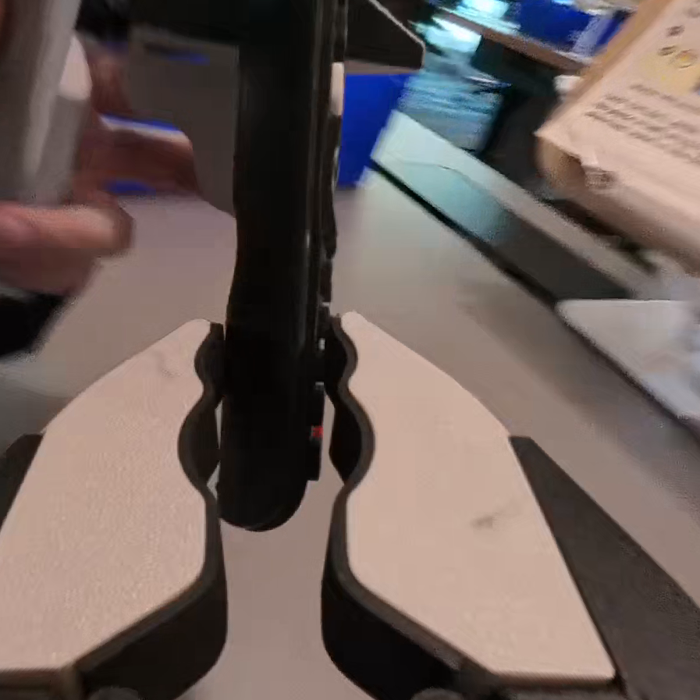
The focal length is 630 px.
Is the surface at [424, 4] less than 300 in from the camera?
Yep.
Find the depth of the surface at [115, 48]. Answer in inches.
7.2 in, roughly.
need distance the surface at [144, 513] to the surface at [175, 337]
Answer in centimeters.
I get 4.4 cm.
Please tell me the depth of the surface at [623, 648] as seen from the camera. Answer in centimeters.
I'd say 6.9 cm.
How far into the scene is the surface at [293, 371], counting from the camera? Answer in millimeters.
Approximately 123 mm.
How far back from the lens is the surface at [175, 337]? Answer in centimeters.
11.4 cm from the camera.
